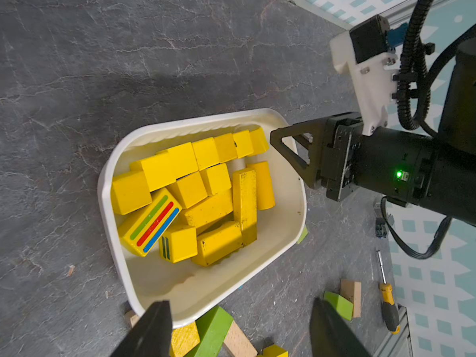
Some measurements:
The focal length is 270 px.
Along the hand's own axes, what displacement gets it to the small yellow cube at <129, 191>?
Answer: Left 3.8 inches / down 1.5 inches / forward 5.5 inches
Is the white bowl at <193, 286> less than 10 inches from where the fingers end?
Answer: Yes
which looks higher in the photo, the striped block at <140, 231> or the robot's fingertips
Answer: The striped block at <140, 231>
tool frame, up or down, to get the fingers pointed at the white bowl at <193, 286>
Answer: Down
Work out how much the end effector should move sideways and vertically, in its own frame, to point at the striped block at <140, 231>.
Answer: Left 3.5 inches / down 2.8 inches
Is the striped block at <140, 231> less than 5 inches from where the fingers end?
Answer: No
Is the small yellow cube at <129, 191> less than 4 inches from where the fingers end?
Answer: No
